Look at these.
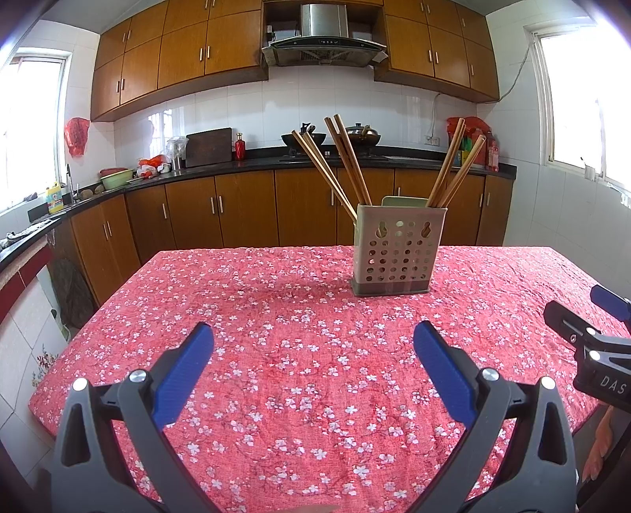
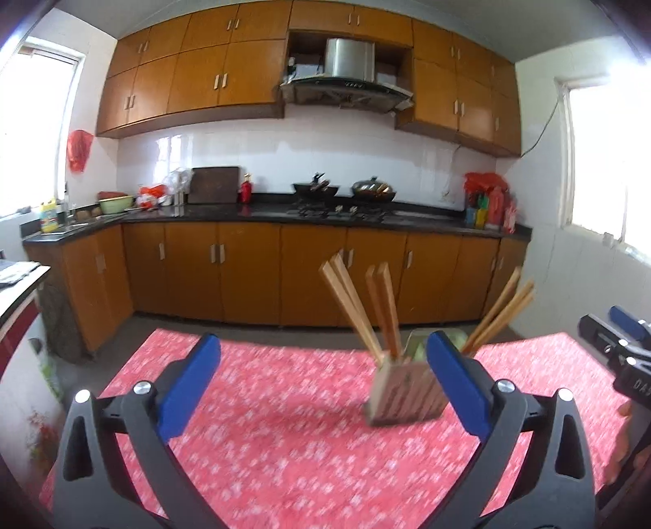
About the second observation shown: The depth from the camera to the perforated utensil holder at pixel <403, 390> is 296 mm.
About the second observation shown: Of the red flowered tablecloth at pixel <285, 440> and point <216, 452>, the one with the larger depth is the red flowered tablecloth at pixel <285, 440>.
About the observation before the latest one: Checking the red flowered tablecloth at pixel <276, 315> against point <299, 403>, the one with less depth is point <299, 403>.
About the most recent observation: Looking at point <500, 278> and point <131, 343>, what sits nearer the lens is point <131, 343>.
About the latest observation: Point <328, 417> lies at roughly 339 mm from the camera.
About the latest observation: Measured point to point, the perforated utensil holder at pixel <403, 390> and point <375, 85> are 1639 mm apart.
